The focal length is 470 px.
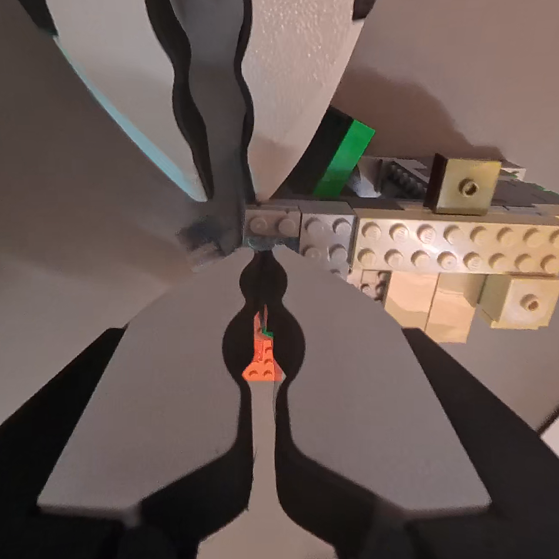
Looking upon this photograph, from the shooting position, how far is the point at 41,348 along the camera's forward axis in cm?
25.1

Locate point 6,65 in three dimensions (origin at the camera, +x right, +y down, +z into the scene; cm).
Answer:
(-11.3, -8.8, 19.2)

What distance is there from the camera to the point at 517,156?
0.231 meters

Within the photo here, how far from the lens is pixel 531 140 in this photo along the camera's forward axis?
0.749 feet

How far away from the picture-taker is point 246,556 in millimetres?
342

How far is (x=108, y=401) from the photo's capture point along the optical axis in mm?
78

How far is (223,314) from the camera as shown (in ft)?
0.325

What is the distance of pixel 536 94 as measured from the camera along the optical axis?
0.219 metres

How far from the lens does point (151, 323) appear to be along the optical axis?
9.6cm

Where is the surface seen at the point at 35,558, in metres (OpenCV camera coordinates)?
(-0.030, 0.034, 0.057)

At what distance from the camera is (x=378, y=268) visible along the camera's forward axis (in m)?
0.142
